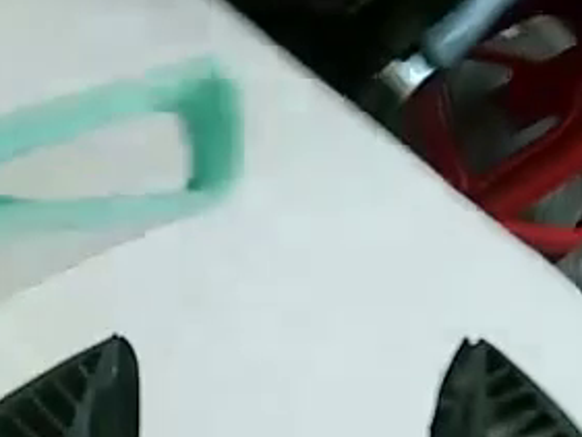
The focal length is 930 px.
> Is the point at (44, 268) located more distant from the camera compared to the point at (288, 177)? Format: JSON
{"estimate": false}
> Quick check: how far is the point at (44, 268) from the point at (272, 261)? I need it in inches. Format: JSON
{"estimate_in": 4.7}
> How far from the camera would you say the point at (272, 261) is? I need it in inches. Format: JSON
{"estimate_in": 17.9}
> The point at (233, 351): more than 9.8in from the lens or not? Format: JSON
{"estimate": true}
> Next, the distance between the point at (288, 411) and the point at (129, 125). I need it in inches. Format: JSON
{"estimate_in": 5.9}
> Estimate depth: the point at (288, 411). I need it in inches. Format: JSON
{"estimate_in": 16.9}
> I want to know how far the point at (129, 125) is from the camera. I need it in inches. Format: JSON
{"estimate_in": 16.8}
